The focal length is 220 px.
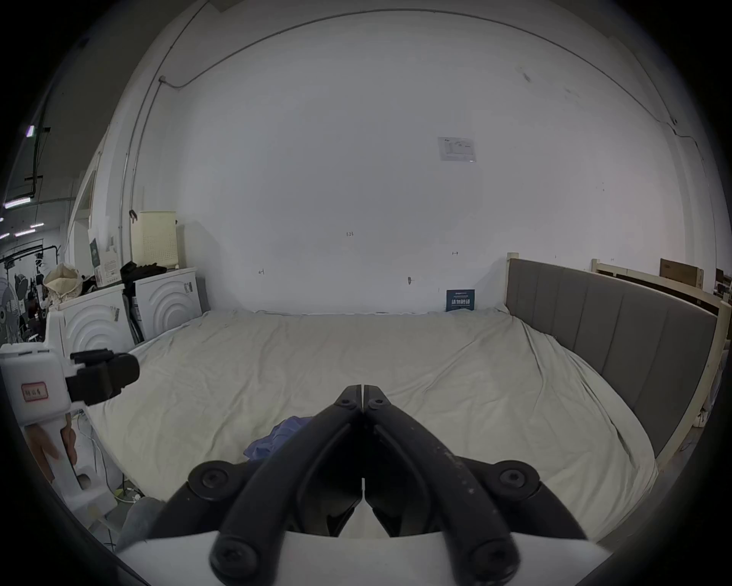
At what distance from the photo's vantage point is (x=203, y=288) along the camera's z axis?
1488mm

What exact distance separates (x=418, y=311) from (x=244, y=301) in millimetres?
1214

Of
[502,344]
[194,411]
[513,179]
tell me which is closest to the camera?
[194,411]

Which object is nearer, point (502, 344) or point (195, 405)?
point (195, 405)

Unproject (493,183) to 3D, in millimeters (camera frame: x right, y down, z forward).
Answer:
(752, -648, 1027)

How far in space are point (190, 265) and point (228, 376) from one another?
4.921 ft

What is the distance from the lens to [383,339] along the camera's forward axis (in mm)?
853

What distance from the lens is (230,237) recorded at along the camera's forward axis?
1.348 m

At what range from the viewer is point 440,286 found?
1210mm

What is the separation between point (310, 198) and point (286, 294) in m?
0.630

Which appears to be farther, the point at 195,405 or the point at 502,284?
the point at 502,284

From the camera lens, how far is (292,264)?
4.314ft

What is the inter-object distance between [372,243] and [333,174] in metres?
0.483

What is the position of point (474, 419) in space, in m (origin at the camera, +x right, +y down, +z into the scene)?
(0.241, 0.278, 0.391)

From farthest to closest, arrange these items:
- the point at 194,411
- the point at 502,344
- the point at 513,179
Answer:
1. the point at 513,179
2. the point at 502,344
3. the point at 194,411

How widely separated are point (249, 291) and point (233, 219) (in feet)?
1.772

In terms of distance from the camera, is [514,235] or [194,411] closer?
[194,411]

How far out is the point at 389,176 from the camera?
1117mm

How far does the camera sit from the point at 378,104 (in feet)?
3.298

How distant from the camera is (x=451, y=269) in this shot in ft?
3.870

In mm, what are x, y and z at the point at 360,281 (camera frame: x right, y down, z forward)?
(-32, -73, 1273)

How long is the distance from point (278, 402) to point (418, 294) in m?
0.962

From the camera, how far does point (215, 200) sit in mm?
1303
